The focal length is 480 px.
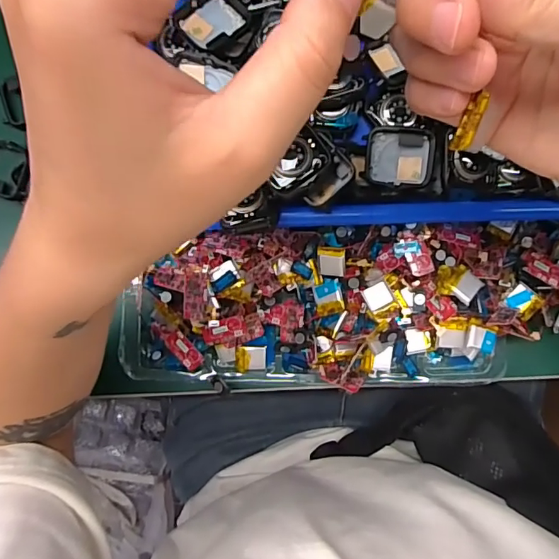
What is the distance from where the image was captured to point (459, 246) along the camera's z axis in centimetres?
30.2

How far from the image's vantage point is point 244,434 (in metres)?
0.514

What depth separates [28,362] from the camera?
206mm

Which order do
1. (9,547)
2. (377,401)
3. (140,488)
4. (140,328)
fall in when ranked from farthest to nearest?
(140,488) > (377,401) > (140,328) > (9,547)

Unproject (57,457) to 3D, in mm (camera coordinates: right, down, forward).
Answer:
(-126, 102, 277)

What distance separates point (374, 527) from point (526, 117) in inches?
9.70

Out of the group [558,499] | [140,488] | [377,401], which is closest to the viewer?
[558,499]

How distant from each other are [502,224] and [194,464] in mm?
409

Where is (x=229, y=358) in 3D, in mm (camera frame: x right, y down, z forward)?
(-35, 56, 335)

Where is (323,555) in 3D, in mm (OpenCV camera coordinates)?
(24, 150, 248)

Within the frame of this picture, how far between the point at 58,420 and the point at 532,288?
29.9 cm

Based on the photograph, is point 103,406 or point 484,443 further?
point 103,406

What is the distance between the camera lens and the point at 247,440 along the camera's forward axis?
0.511m

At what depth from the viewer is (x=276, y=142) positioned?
0.409 feet

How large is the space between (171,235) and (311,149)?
166mm

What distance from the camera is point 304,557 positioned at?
0.810ft

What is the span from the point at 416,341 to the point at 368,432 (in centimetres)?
16.4

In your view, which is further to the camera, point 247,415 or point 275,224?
point 247,415

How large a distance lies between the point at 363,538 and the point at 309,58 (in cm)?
26.8

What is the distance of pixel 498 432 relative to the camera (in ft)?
1.321

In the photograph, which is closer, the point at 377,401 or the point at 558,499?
the point at 558,499

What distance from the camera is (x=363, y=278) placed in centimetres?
31.4

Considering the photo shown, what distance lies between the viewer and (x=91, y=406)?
87.8 centimetres
